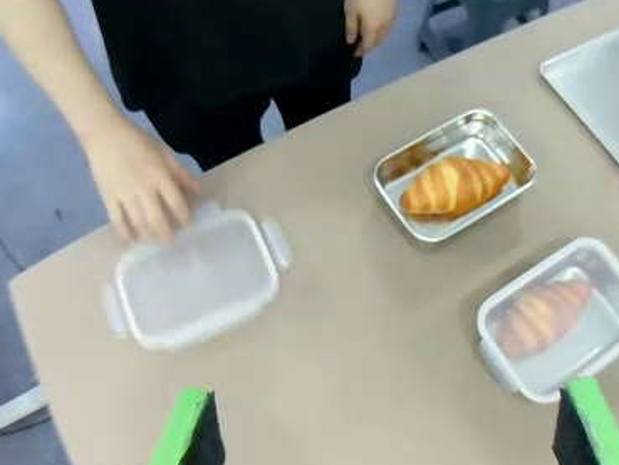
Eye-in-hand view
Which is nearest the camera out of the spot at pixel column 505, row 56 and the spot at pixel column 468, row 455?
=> The spot at pixel column 468, row 455.
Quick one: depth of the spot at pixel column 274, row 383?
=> 677 millimeters.
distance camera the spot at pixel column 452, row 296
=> 703 millimeters.
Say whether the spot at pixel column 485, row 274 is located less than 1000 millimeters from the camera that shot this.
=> Yep.
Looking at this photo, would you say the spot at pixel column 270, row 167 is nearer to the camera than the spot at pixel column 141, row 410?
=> Nope.
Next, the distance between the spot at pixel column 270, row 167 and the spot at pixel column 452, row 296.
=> 285 millimeters.
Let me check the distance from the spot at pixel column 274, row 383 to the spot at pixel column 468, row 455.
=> 233 millimeters.
